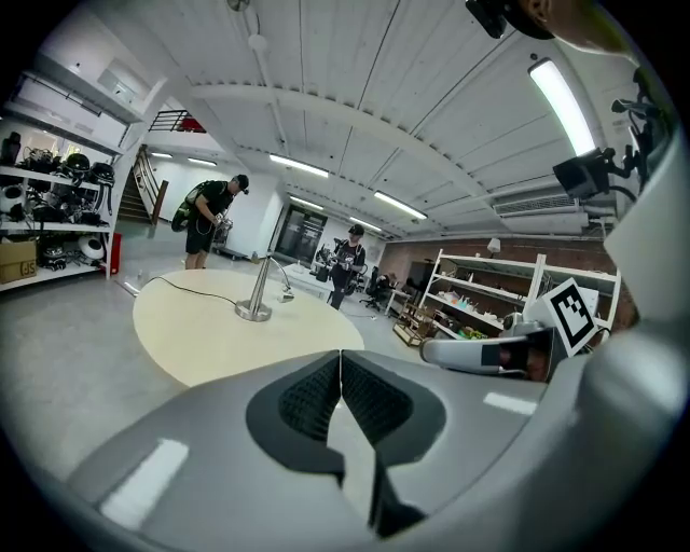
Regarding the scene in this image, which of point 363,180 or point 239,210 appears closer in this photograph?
point 363,180

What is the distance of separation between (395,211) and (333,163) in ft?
7.799

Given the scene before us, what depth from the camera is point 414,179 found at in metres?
2.678

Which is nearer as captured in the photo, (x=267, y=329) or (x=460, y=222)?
(x=267, y=329)

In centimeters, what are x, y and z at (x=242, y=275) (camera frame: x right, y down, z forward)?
(-68.6, 2.8, 103.6)

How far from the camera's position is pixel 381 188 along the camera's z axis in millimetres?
3554

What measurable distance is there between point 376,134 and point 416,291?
3766 mm

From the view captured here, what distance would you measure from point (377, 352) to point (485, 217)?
337.5 centimetres

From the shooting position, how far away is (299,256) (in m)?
5.350

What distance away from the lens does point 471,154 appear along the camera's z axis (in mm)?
1505

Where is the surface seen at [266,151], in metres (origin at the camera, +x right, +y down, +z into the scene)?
(-1.803, -2.949, 3.260)

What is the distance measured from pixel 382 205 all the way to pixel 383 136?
112.61 inches

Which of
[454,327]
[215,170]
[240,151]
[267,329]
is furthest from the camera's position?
[215,170]

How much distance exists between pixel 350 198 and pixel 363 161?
219.3 cm

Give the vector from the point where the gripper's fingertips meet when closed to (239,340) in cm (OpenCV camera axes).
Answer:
(-31.8, 15.9, 32.5)

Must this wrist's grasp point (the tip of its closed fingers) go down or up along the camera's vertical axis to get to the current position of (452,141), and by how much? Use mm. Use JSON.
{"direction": "up", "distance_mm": 1692}

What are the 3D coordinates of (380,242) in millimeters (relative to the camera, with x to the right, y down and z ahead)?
(1320, -986, 5296)

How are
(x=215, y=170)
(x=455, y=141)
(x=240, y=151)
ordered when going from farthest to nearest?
(x=215, y=170) → (x=240, y=151) → (x=455, y=141)

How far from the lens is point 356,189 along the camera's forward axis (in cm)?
404.5

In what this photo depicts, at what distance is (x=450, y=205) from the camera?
2.850m

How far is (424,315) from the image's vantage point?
3117mm

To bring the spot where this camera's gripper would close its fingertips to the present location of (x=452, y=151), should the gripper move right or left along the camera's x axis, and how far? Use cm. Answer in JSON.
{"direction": "right", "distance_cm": 149.4}

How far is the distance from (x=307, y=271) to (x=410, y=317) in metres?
2.537

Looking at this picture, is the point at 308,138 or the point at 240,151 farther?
the point at 240,151

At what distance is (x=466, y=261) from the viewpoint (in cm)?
268.4

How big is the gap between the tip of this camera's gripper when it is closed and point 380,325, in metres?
3.671

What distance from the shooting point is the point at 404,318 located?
3.806 meters
